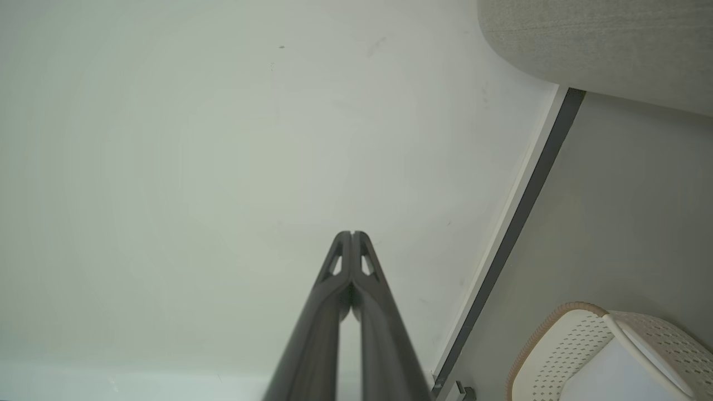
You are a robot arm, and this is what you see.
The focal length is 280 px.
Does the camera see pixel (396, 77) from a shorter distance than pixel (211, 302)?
Yes.

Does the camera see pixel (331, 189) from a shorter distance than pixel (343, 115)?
No.

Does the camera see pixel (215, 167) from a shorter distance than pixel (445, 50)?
No.

